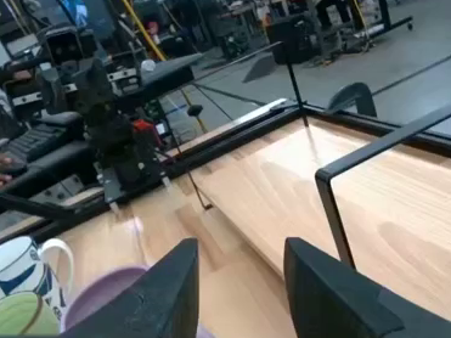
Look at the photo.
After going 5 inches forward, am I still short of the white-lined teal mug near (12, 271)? yes
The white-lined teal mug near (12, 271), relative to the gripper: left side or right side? left
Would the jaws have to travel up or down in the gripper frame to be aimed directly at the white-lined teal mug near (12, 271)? down
